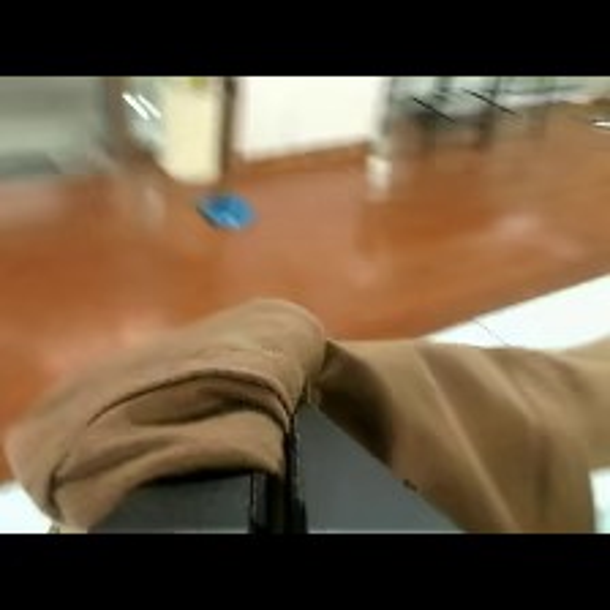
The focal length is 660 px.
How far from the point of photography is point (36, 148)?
1598mm

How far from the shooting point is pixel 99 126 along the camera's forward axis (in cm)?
164.8

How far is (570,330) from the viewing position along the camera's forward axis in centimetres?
119.6
